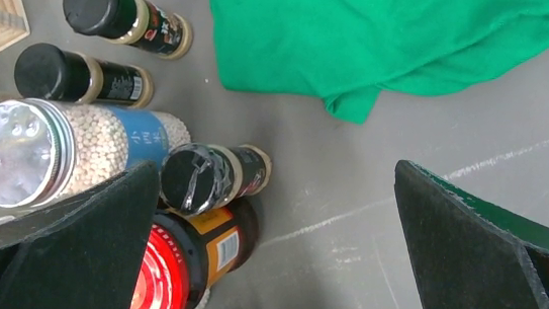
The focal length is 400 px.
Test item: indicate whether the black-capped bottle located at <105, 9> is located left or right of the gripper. left
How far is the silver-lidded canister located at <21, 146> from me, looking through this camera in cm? approx. 20.2 cm
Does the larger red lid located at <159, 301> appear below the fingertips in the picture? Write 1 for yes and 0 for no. 1
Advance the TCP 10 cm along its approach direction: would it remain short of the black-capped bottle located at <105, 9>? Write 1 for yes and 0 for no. 1
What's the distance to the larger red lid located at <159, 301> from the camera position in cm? approx. 19.4 cm
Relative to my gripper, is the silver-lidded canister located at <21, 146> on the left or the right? left
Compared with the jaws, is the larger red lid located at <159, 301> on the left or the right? left
